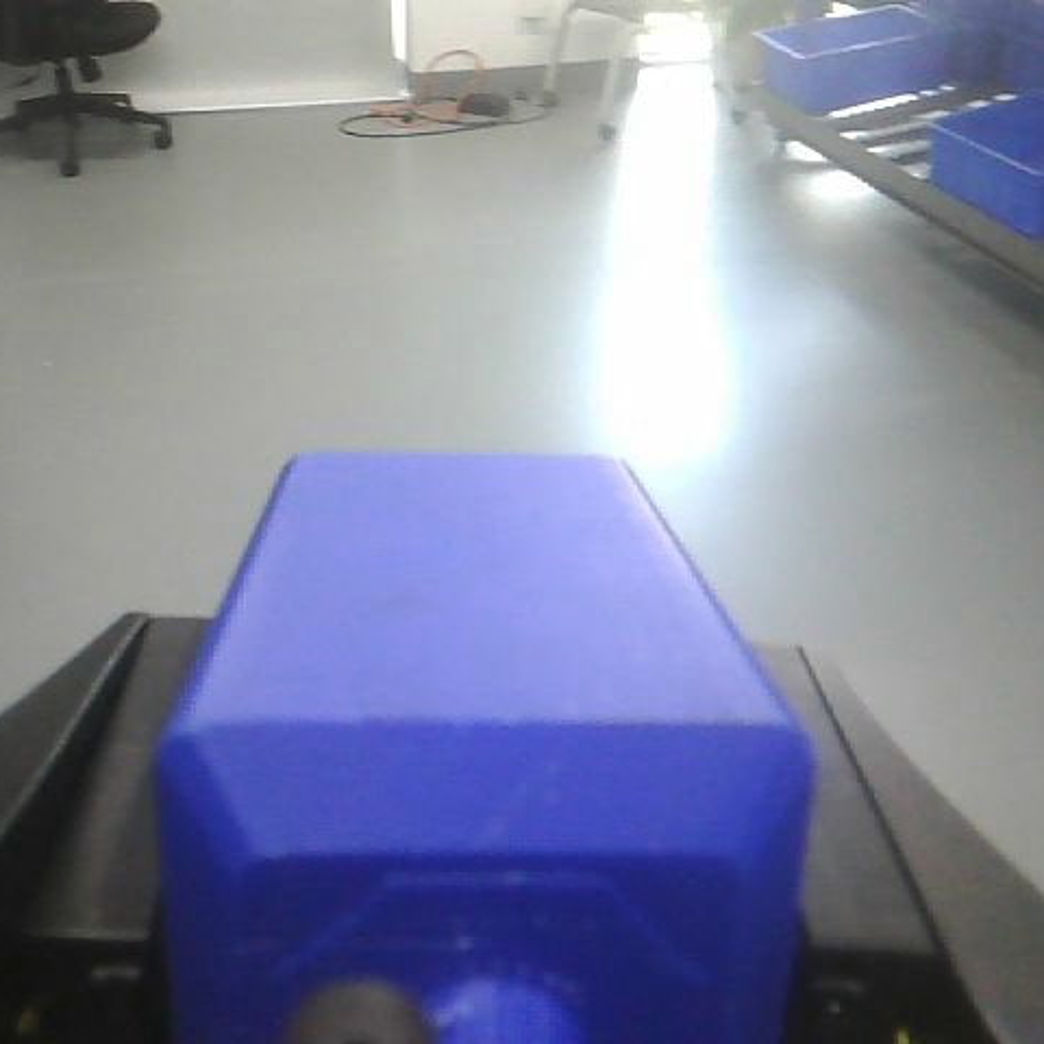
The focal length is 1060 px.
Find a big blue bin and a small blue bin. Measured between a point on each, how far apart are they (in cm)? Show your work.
Big blue bin: pixel (486, 766), depth ≈ 7.1 cm
Small blue bin: pixel (825, 64), depth ≈ 290.6 cm
Difference across the image ≈ 151.3 cm
Depth difference = 290.6 - 7.1 = 283.5 cm
Total distance = sqrt(difference across the image^2 + depth difference^2) = sqrt(151.3^2 + 283.5^2) = 321.3 cm
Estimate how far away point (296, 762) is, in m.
0.071
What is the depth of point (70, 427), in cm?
208.4
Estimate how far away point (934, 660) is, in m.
1.540
